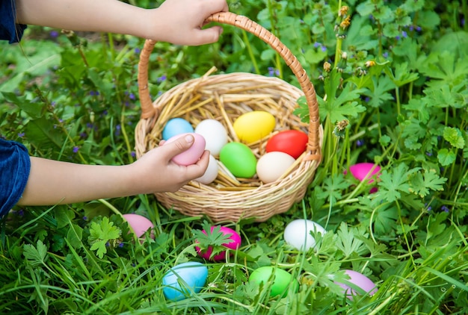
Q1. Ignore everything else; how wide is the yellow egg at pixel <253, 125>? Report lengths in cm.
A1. I'd estimate 4.1 cm.

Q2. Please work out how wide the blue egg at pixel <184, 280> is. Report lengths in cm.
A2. Around 3.7 cm, I'd say.

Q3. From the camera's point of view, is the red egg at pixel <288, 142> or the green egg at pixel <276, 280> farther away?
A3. Probably the red egg.

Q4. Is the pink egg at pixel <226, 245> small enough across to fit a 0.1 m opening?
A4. Yes

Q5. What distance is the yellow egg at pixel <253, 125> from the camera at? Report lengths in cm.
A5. 108.1 cm.

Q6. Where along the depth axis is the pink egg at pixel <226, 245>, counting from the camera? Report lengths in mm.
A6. Roughly 948 mm.

